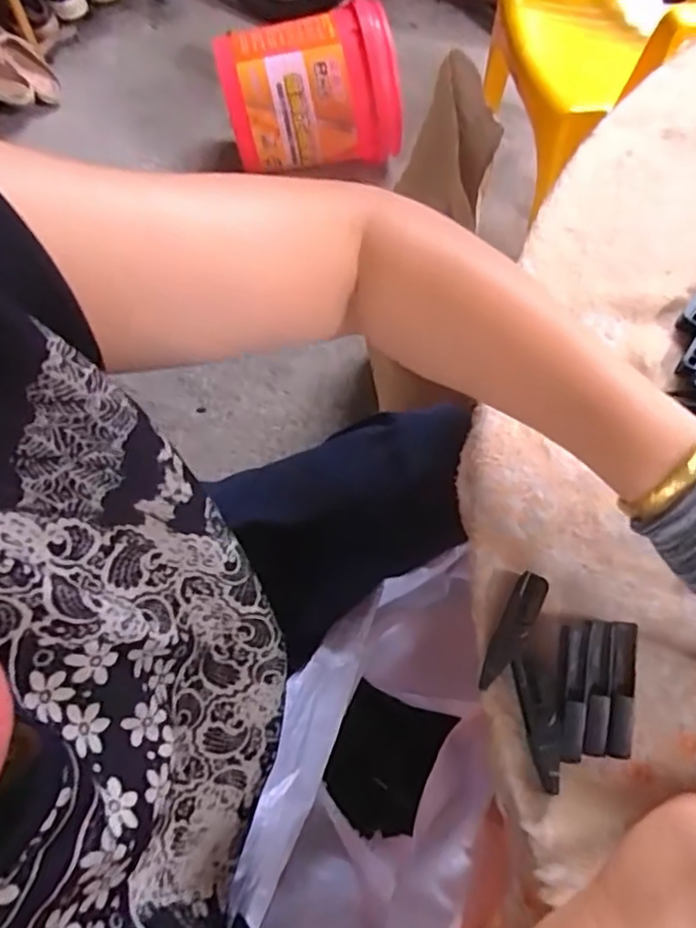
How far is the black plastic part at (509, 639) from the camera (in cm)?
33.5
